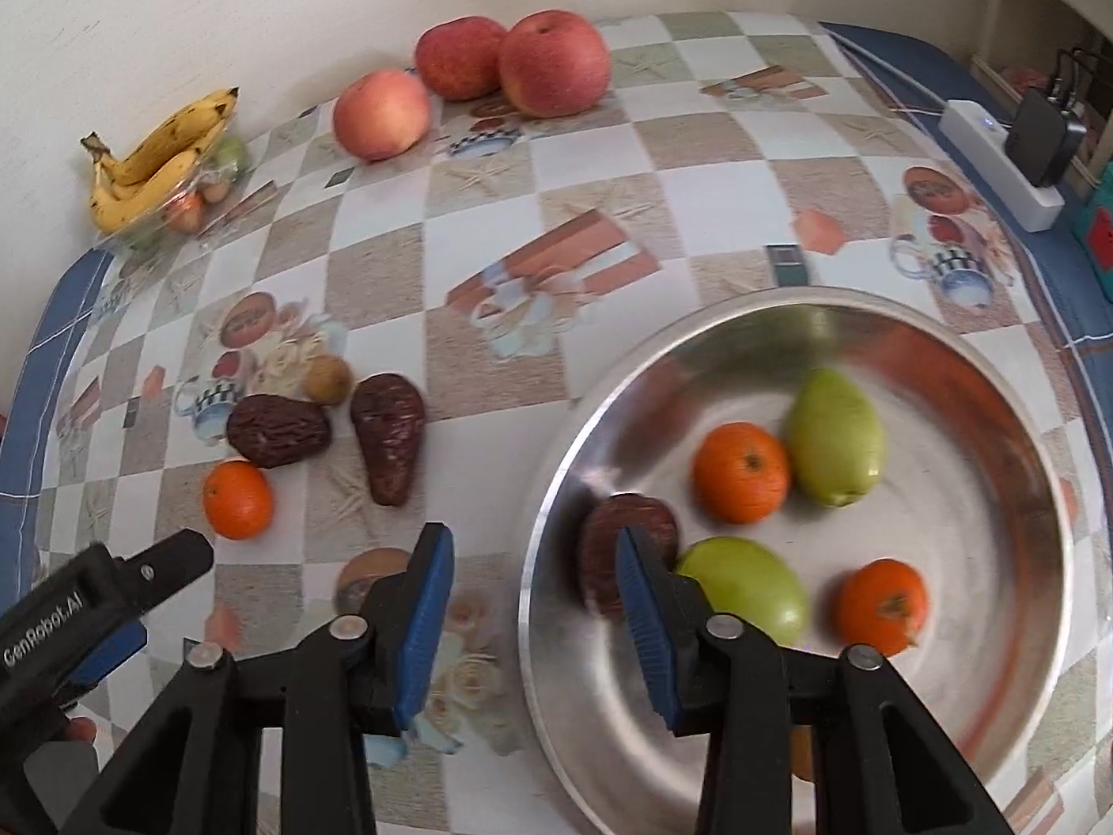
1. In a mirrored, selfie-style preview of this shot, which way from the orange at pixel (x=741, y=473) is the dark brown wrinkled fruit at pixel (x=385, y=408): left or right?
right
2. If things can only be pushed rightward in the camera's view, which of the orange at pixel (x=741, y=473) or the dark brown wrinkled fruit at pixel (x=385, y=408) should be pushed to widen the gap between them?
the orange
